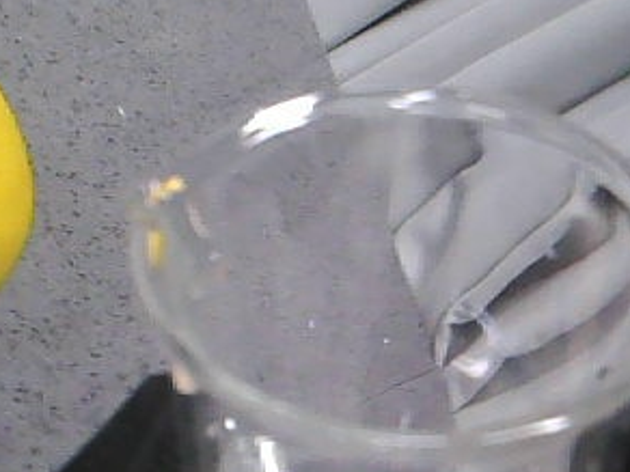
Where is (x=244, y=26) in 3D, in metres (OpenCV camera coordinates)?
(-0.038, -0.115, 0.578)

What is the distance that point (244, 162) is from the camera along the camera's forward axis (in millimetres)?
128

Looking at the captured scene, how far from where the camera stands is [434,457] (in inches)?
3.56

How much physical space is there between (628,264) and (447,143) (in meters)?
0.035

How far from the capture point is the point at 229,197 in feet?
0.420

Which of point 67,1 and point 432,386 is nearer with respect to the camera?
point 432,386

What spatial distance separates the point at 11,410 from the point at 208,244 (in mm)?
264

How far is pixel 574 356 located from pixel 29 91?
0.347m

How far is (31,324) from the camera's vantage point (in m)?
0.390

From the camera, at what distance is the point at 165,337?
0.110m

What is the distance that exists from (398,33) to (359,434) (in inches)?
21.81

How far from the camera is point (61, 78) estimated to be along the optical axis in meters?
0.449

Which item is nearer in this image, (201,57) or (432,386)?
(432,386)

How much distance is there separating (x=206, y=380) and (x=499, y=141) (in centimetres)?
5.2

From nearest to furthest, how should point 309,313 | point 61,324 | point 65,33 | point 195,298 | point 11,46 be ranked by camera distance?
point 195,298
point 309,313
point 61,324
point 11,46
point 65,33

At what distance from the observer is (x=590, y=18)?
0.533m

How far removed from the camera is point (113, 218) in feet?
1.455

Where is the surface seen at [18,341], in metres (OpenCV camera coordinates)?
(-0.102, 0.036, 0.383)

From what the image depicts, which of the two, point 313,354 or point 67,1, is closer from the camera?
point 313,354

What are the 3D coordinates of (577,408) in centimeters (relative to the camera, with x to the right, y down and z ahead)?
(2.6, 1.7, 10.4)

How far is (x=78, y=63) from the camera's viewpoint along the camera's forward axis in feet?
1.511

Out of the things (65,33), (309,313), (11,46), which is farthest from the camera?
(65,33)

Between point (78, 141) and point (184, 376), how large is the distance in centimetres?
35.6
